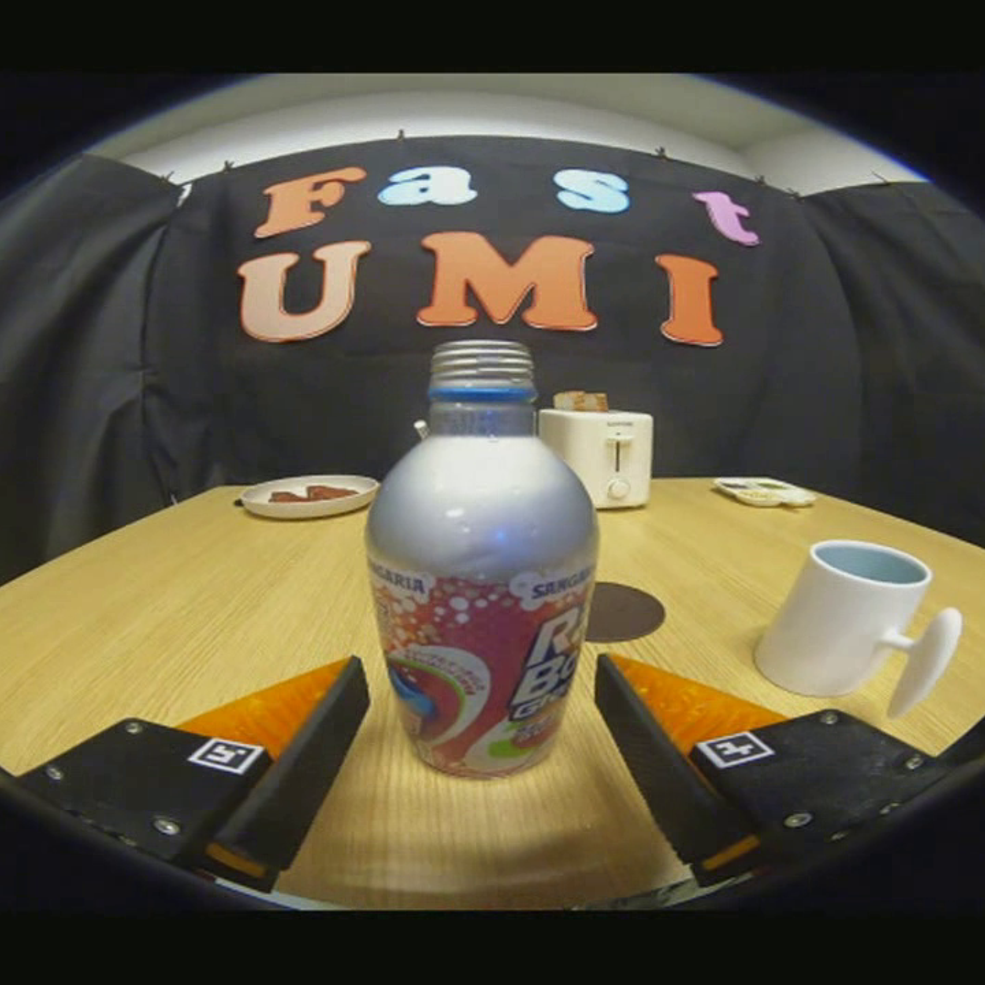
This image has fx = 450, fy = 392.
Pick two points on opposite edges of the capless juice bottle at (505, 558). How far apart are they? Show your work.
True size ≈ 5.7 cm
Opposite edges: (368, 558), (595, 558)
Apparent size = 595 − 368 = 227 px
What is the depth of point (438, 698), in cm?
11.6
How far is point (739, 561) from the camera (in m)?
0.319
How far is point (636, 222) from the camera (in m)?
0.580
